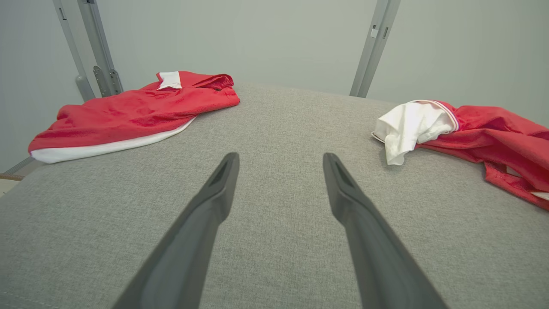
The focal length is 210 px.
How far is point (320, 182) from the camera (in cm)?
24.8
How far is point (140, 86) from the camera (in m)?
0.888
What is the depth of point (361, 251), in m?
0.066
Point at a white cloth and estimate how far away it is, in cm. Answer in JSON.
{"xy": [420, 119], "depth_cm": 26.7}
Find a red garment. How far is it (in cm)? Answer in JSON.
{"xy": [143, 120], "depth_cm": 28.2}
